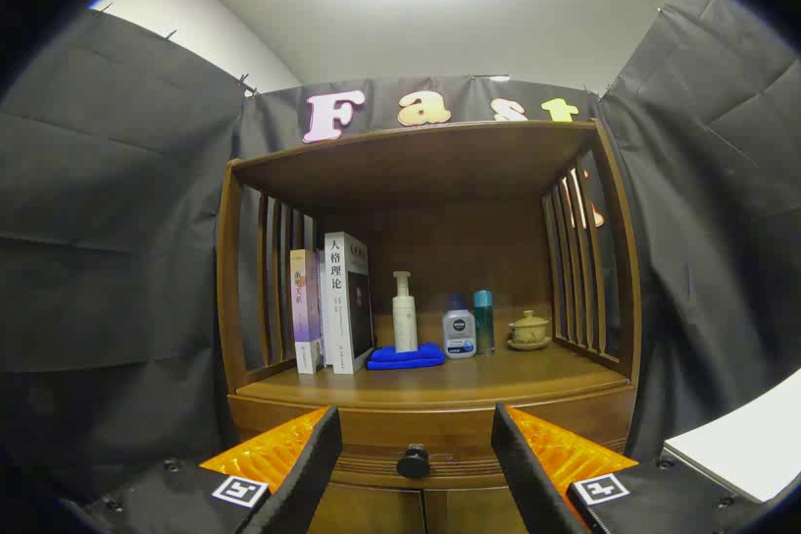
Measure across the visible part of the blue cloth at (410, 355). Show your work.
True size ≈ 12.8 cm
Edge pixels: (369, 359), (442, 353)
Size in pixels = √((442 − 369)² + (359 − 353)²) = 73 px
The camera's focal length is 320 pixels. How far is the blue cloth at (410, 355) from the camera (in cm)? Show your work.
Depth = focal length × true size / size in pixels = 320 × 12.8 / 73 = 56.1 cm
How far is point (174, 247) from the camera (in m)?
0.79
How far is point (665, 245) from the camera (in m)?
0.94
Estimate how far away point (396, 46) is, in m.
2.07
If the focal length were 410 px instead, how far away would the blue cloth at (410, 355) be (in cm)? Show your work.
Depth = focal length × true size / size in pixels = 410 × 12.8 / 73 = 71.9 cm
